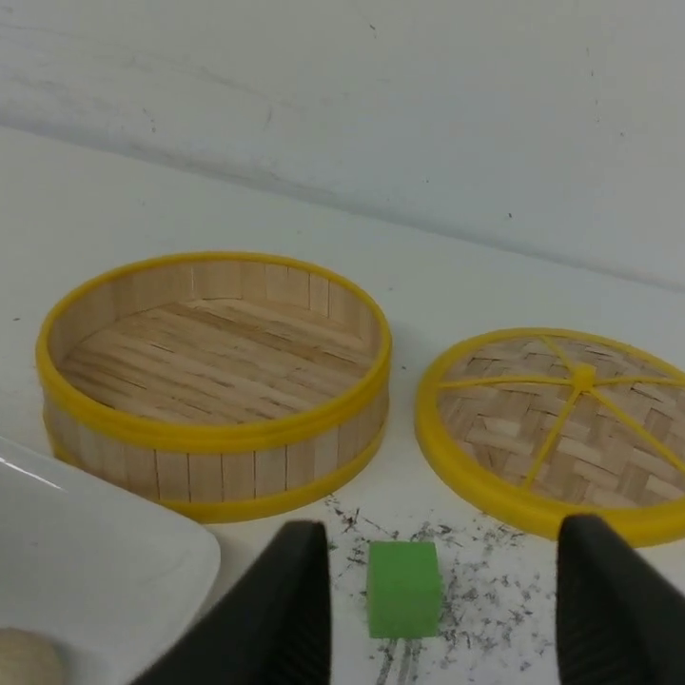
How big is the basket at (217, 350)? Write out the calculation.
True size ≈ 20.2 cm
Edges: (43, 387), (387, 387)
Size in pixels = 387 - 43 = 344 px
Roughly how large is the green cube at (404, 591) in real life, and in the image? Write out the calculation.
True size ≈ 4.8 cm
Edges: (404, 541), (404, 637)
Size in pixels = 637 - 541 = 96 px
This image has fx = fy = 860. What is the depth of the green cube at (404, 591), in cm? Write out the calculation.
Distance from the camera = focal length · true size / size in pixels = 860 · 4.8 / 96 = 43.0 cm
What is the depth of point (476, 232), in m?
0.846
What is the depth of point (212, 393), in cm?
56.4
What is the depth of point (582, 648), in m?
0.102
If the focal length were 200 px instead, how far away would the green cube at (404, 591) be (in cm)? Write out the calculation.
Distance from the camera = focal length · true size / size in pixels = 200 · 4.8 / 96 = 10.0 cm
